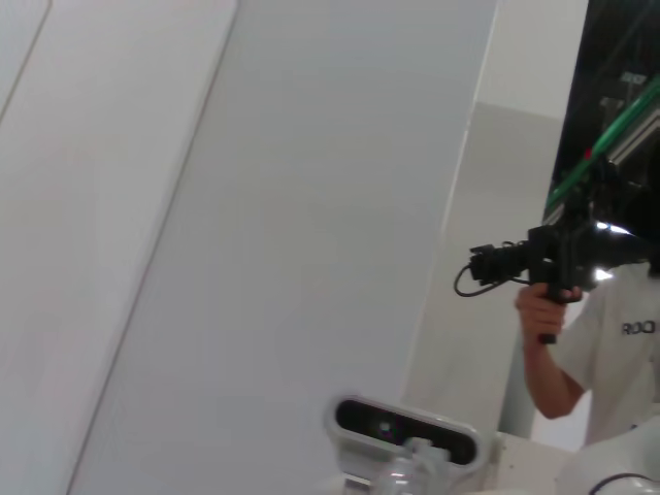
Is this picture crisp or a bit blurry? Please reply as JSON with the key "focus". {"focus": "a bit blurry"}
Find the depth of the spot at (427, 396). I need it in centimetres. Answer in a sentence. I'd estimate 188 cm.
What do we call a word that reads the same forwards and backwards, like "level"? A word that reads the same in both directions is called a palindrome.
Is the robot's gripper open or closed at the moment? Can't tell from this view
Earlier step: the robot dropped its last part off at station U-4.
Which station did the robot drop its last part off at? It dropped its last part off at station U-4.
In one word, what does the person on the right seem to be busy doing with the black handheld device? Filming
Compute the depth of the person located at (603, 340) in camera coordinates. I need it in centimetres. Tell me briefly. Close to 113 cm.
